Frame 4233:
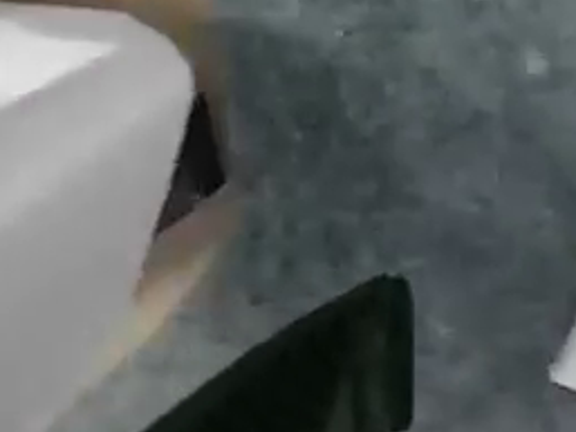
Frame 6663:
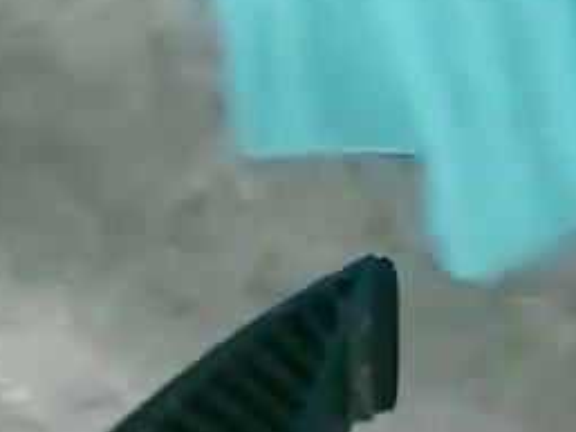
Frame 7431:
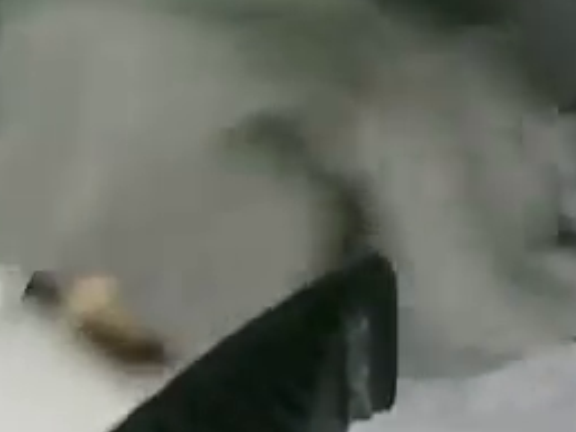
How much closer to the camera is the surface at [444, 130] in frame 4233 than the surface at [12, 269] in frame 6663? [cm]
9.7 centimeters.

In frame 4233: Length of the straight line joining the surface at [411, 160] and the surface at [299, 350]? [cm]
About 3.7 centimeters.

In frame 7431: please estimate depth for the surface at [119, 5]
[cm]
About 17.7 centimeters.

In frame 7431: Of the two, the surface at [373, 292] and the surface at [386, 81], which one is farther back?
The surface at [386, 81].

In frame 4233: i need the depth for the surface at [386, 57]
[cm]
About 13.5 centimeters.

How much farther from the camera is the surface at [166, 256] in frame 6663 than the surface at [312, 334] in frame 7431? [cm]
9.6 centimeters.

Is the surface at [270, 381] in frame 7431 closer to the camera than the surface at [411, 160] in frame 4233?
Yes.

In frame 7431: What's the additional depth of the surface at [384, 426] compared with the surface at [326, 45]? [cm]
About 8.2 centimeters.

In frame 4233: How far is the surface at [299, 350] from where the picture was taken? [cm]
About 11.6 centimeters.

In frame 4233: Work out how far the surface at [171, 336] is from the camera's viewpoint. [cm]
About 16.7 centimeters.

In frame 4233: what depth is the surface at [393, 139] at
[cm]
About 14.1 centimeters.

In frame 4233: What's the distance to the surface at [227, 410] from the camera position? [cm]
About 10.6 centimeters.

